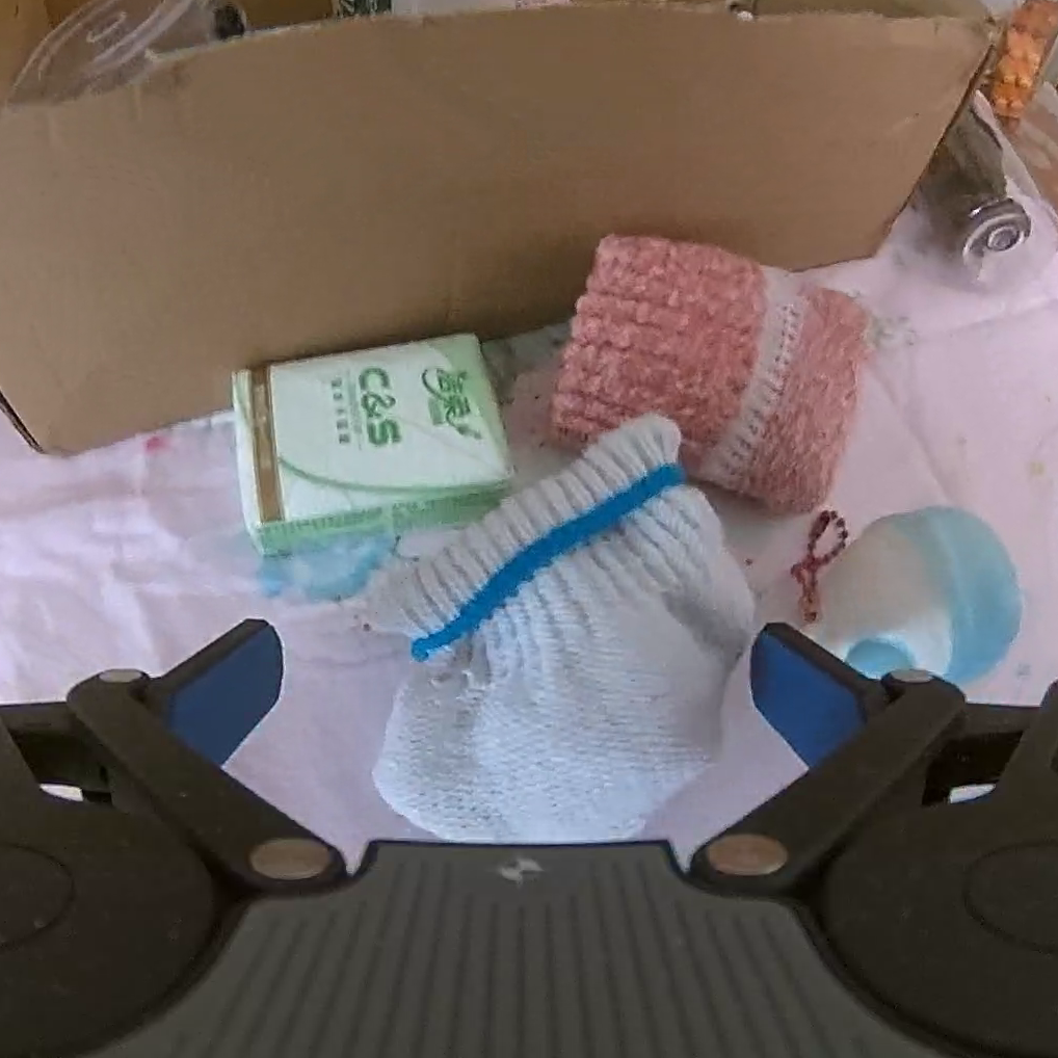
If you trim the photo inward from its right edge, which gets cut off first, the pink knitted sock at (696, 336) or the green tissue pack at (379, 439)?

The pink knitted sock.

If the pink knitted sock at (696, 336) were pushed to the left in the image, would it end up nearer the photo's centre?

Yes.

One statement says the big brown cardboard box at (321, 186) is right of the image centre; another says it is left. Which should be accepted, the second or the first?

The second.

